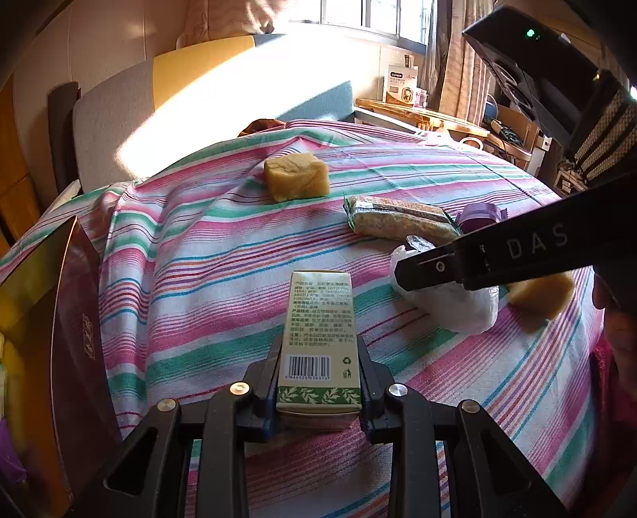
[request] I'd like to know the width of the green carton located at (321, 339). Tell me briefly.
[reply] 0.029 m wide.
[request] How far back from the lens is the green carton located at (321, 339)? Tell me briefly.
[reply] 0.096 m or so.
